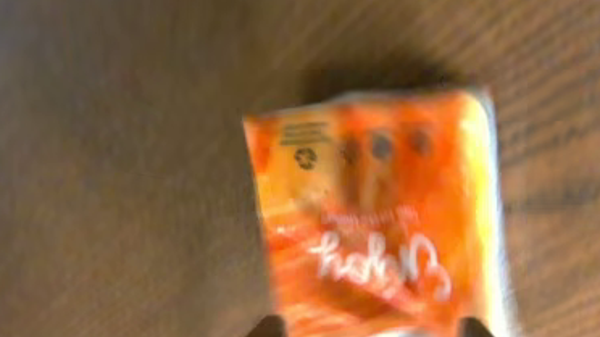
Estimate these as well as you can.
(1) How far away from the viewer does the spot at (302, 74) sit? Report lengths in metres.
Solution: 0.137
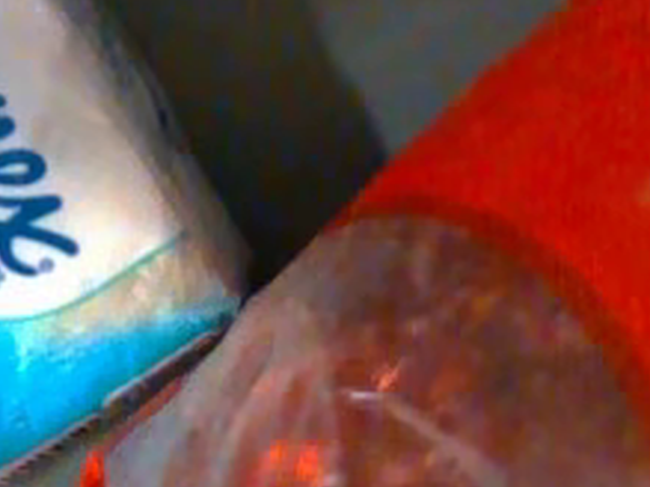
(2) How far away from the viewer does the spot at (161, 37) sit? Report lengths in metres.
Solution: 0.100
